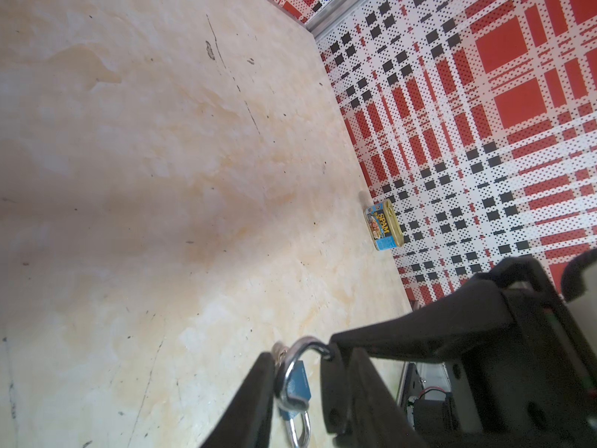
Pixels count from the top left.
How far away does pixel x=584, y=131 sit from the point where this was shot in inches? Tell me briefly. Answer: 17.5 inches, roughly.
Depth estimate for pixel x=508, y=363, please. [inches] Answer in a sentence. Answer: It's 4.0 inches away.
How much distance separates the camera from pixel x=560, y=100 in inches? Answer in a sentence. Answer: It's 17.8 inches away.
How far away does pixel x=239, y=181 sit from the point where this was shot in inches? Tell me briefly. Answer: 11.1 inches from the camera.
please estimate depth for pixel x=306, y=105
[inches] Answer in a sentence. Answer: It's roughly 18.2 inches from the lens.
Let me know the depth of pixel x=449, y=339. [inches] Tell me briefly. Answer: Roughly 4.1 inches.
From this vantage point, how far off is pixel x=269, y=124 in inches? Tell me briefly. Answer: Approximately 14.0 inches.
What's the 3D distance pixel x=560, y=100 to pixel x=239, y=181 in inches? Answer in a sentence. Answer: My estimate is 24.3 inches.
